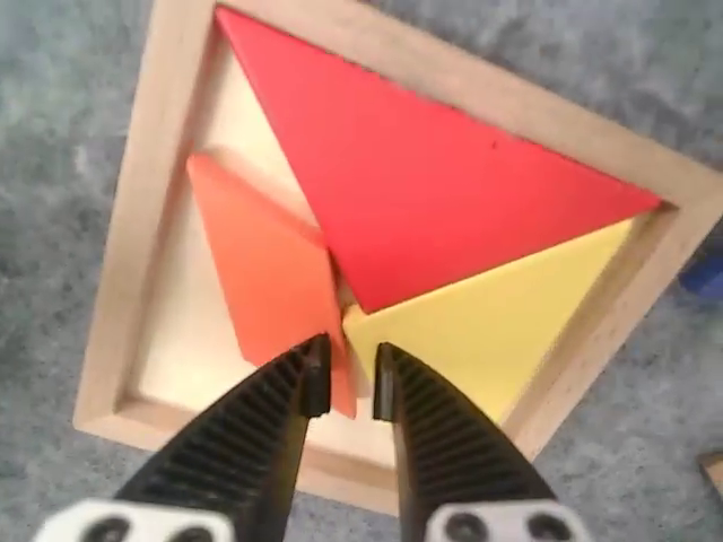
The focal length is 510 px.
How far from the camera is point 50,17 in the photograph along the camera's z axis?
0.098 m

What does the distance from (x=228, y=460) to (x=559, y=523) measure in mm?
52

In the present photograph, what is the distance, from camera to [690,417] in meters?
0.142

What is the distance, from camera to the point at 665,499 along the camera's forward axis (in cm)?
15.7

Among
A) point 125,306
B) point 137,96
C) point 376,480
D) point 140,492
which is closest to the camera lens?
point 140,492

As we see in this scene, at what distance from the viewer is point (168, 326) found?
0.416ft

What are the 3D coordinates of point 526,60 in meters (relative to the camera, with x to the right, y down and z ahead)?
(0.030, -0.041, 0.100)

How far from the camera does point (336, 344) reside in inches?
4.88

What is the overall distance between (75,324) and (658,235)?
0.458 ft

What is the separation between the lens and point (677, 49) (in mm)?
99

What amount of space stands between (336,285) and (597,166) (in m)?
0.061

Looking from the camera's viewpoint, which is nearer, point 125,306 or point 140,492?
point 140,492

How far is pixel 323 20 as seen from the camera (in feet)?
0.295

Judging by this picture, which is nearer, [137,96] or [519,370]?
[137,96]

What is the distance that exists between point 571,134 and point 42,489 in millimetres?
179

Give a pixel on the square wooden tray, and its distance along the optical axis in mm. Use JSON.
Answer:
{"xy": [124, 259], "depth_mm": 114}

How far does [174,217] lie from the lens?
0.366 feet

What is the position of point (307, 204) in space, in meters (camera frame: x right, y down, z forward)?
(-0.014, -0.015, 0.112)
